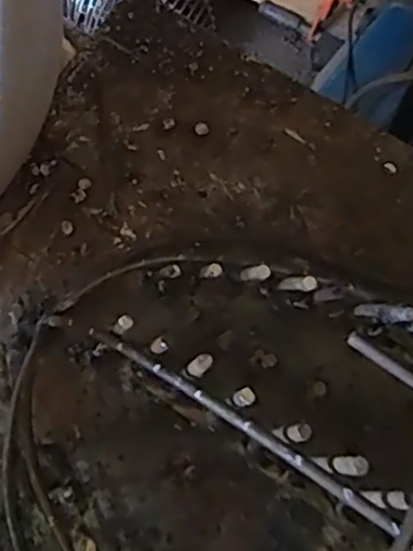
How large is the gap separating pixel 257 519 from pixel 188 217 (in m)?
0.153

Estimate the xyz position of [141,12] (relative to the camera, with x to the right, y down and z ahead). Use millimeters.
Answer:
(-41, -170, 403)

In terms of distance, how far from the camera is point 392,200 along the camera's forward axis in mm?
400

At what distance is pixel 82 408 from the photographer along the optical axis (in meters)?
0.355

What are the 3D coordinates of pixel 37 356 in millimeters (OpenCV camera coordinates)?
(-90, 41, 354)

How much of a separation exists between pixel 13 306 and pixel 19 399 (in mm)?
47

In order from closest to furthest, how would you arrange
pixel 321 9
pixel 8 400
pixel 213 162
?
pixel 8 400
pixel 213 162
pixel 321 9

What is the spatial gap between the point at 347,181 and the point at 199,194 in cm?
8.8

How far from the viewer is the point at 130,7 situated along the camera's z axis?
40.2cm

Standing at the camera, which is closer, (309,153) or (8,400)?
(8,400)

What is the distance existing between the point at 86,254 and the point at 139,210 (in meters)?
0.039

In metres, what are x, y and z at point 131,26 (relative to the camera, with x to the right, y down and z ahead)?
(-0.047, -0.159, 0.399)

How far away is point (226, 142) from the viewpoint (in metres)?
0.393

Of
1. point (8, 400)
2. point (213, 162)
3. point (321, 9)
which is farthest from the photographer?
point (321, 9)

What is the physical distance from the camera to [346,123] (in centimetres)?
40.4

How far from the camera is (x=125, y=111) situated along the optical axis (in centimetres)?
39.0

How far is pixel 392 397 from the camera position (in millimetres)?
376

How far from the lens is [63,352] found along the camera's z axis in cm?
35.6

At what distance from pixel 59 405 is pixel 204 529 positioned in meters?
0.091

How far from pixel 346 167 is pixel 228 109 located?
7.7 cm

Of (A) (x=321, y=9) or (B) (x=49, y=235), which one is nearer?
(B) (x=49, y=235)

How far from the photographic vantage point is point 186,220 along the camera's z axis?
1.246 feet

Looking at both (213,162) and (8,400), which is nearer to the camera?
(8,400)
